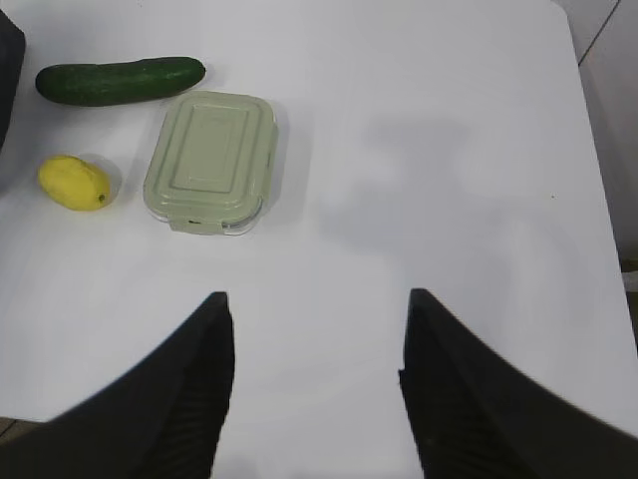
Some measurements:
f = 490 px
> Can you estimate how wide the lunch box near (x=211, y=160) actually is? [centimeters]
10.7 centimeters
> From where this photo was taken, how far away is the lunch box near (x=211, y=160)? [centimeters]
43.8 centimeters
